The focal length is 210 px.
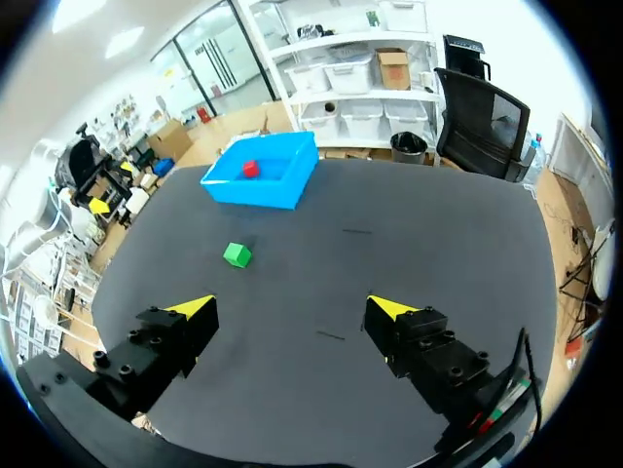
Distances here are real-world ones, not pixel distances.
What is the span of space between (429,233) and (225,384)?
380mm

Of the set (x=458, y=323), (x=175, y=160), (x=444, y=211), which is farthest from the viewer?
(x=175, y=160)

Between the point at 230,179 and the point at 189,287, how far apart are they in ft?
0.92

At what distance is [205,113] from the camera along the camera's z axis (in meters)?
3.31

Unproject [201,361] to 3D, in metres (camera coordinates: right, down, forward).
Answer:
(-0.158, 0.214, 0.250)

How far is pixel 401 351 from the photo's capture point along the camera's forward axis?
0.07 metres

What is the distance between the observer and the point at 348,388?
0.605ft

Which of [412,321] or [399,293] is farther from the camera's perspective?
[399,293]

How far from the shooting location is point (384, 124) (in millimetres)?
1283

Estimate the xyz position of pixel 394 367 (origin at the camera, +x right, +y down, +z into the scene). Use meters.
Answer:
(0.042, 0.062, 0.068)

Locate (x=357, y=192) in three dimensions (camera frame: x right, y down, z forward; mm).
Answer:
(105, -63, 361)

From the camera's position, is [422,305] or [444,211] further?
[444,211]

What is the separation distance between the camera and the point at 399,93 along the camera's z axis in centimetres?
96.6

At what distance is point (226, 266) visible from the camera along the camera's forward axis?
34.9 centimetres

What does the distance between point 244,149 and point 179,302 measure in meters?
0.40

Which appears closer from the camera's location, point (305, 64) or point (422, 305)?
point (422, 305)

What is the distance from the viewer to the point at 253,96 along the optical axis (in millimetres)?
3124

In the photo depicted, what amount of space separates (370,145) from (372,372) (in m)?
1.52

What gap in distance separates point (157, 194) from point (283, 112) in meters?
2.32

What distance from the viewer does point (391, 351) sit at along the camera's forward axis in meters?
0.07

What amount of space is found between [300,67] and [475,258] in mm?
1462

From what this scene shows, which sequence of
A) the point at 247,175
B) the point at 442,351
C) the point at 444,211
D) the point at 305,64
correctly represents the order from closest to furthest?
1. the point at 442,351
2. the point at 444,211
3. the point at 247,175
4. the point at 305,64

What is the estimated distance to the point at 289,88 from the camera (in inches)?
106.68
